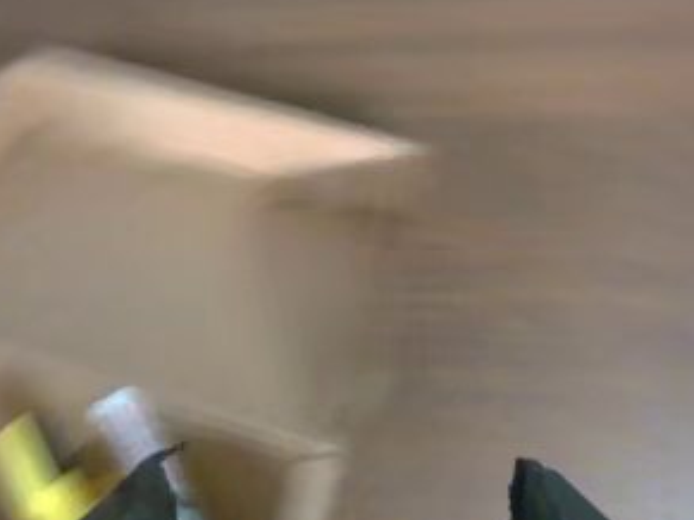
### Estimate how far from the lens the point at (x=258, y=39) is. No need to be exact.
40 cm

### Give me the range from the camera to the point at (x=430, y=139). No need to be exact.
39 cm

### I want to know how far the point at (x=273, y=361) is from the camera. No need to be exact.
31 cm

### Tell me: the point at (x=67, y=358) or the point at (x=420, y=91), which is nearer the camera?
The point at (x=67, y=358)

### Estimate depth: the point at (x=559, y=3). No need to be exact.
39 cm

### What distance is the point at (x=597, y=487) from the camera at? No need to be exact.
37 cm

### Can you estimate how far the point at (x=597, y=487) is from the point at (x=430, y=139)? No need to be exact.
18 cm

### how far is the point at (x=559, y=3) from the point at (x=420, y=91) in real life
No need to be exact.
8 cm

